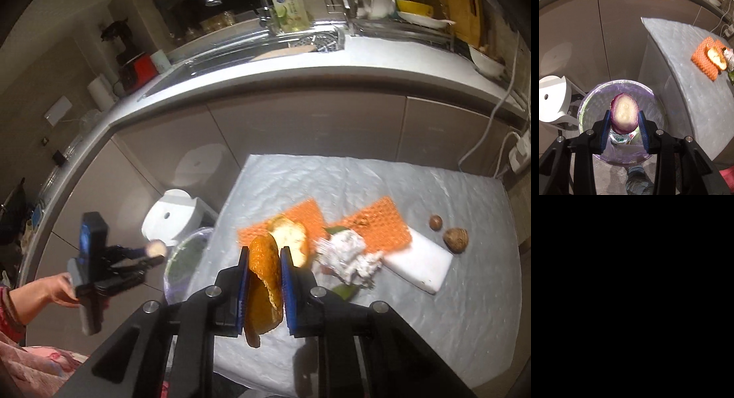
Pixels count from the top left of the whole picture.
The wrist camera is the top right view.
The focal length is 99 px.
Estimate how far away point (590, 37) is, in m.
0.36
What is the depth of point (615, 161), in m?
0.22
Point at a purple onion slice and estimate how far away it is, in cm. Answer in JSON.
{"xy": [624, 113], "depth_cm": 10.9}
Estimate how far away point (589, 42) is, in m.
0.38
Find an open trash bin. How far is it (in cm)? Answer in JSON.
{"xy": [597, 93], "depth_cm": 30.7}
